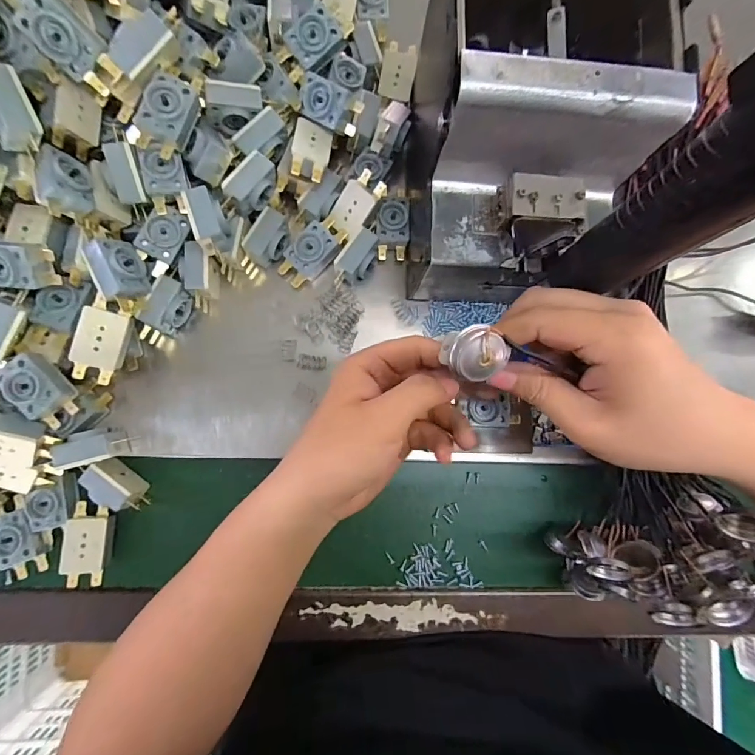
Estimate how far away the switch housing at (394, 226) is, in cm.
31.6
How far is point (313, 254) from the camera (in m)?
0.297
